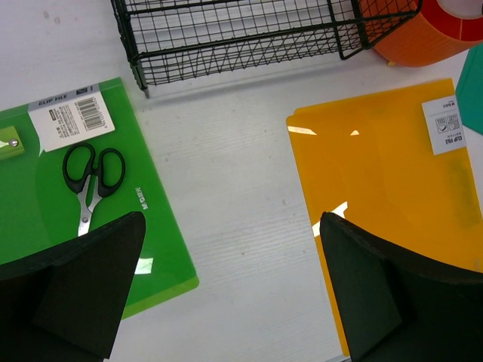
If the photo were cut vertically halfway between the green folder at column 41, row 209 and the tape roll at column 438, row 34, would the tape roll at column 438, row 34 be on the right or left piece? Right.
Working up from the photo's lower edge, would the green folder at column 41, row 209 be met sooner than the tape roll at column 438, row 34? Yes.
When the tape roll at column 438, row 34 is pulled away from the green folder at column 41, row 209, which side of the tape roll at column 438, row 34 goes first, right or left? Right.
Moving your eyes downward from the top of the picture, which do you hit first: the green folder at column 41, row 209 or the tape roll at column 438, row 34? The tape roll.
